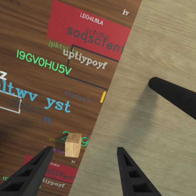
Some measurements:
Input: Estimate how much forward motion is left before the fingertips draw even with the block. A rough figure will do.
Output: 103 mm.
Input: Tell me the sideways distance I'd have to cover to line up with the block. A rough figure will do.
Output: Left by 35 mm.
